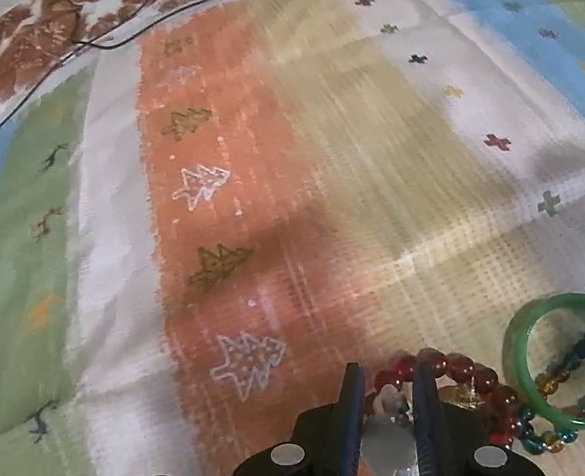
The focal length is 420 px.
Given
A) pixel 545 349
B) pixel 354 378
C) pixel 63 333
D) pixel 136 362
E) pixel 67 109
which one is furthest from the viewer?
pixel 67 109

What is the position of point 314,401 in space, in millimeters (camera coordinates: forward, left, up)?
(193, -9, -79)

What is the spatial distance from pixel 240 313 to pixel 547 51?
0.326 metres

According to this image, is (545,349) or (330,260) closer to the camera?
(545,349)

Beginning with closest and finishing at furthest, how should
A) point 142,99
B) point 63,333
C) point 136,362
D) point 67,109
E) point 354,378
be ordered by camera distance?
point 354,378 → point 136,362 → point 63,333 → point 142,99 → point 67,109

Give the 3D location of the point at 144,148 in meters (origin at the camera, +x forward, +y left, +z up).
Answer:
(0.319, 0.121, 0.072)

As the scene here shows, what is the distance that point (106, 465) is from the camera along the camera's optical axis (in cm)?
19.1

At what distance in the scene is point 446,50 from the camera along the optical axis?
310mm

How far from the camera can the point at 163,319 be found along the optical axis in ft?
0.764

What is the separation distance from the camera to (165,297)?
24.2 cm

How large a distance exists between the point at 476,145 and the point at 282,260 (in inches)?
5.60

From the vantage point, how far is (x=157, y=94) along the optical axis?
1.163ft

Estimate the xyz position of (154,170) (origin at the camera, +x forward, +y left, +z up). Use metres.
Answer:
(0.302, 0.105, 0.050)

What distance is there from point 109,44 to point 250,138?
31.2 centimetres

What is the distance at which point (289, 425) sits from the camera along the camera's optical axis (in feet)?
0.618

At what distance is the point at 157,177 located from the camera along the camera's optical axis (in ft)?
0.974

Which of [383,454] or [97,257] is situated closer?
[383,454]

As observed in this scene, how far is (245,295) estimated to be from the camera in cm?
22.8

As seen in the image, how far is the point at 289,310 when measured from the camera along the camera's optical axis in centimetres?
22.0

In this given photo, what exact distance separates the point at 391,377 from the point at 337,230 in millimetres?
90

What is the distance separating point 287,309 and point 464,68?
23.1cm

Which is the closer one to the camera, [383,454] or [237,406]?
[383,454]

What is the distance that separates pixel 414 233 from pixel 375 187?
0.041m
